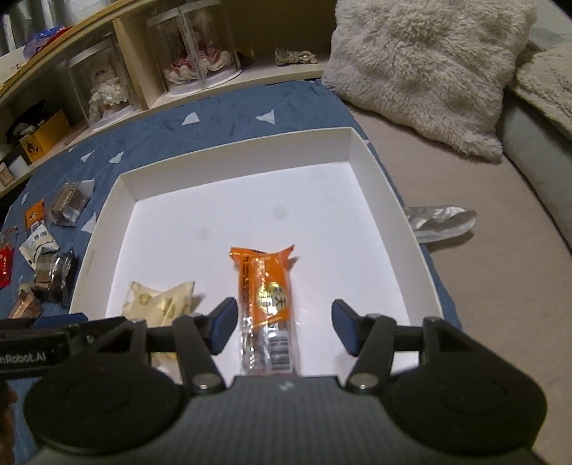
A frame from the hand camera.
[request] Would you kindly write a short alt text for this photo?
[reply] Robot gripper over snacks in a white box
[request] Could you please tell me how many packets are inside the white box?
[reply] Two
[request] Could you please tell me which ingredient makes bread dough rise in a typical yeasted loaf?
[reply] Yeast
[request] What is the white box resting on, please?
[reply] A dark blue patterned cloth
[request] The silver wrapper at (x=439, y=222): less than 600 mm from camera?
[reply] Yes
